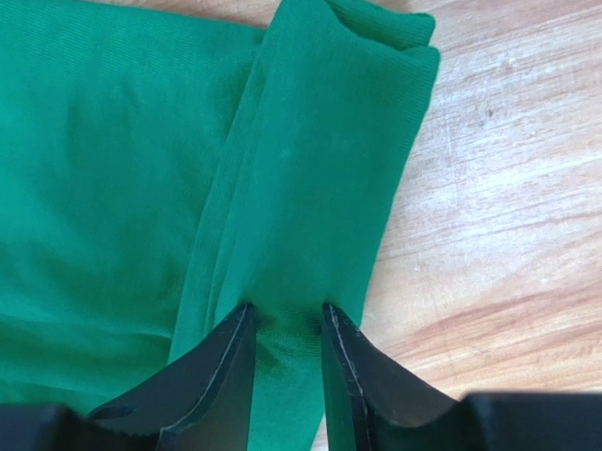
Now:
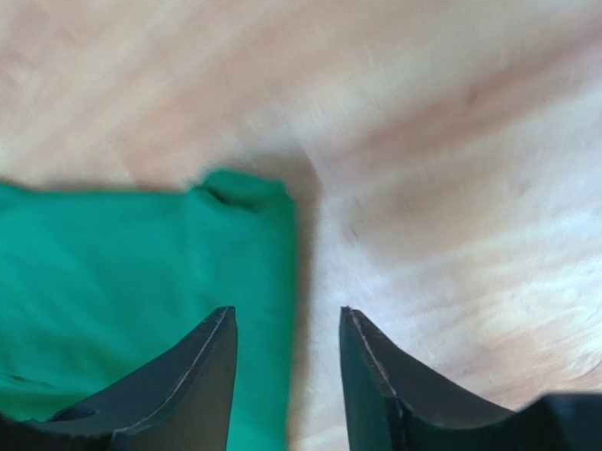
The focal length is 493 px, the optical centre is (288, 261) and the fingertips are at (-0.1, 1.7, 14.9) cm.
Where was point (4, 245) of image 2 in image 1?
out of view
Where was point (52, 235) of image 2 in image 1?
out of view
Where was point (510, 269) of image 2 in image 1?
out of view
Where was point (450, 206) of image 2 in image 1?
out of view
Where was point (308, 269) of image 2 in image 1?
[410, 156]
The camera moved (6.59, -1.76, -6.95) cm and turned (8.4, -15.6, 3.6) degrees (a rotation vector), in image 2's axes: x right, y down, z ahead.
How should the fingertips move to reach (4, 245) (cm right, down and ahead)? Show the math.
In image 1: out of view, so can't triangulate
Estimated depth ≈ 25.6 cm
Right of the camera ≈ -14.9 cm
Down from the camera ≈ -0.8 cm
From the fingertips = (right, down, depth) - fingertips = (-14.9, -0.8, 25.6) - (-0.1, 1.7, 14.9) = (-14.8, -2.5, 10.7) cm
Would closing now pinch that exact spot? no
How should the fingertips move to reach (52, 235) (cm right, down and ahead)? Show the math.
In image 1: out of view, so can't triangulate
Estimated depth ≈ 24.4 cm
Right of the camera = (x - centre x) * depth / focal length = (52 - 288) * 24.4 / 493 = -11.7 cm
Down from the camera = (y - centre y) * depth / focal length = (235 - 261) * 24.4 / 493 = -1.3 cm
From the fingertips = (right, down, depth) - fingertips = (-11.7, -1.3, 24.4) - (-0.1, 1.7, 14.9) = (-11.6, -3.0, 9.5) cm
Would closing now pinch that exact spot? no
